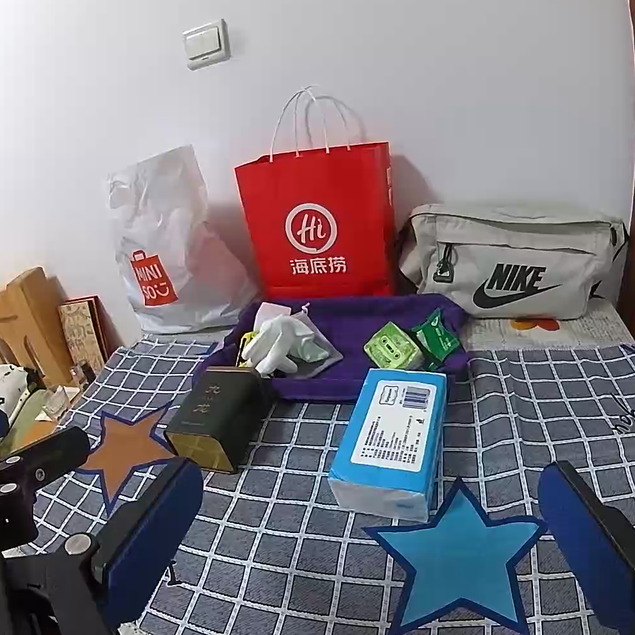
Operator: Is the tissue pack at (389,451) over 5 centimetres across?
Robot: yep
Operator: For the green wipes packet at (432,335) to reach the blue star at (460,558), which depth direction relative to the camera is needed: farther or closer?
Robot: closer
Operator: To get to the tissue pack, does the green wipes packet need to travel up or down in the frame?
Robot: down
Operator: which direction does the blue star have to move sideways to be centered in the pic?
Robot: left
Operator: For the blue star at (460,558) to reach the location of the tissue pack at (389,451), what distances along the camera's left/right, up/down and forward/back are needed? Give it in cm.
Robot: left: 6 centimetres, up: 9 centimetres, forward: 4 centimetres
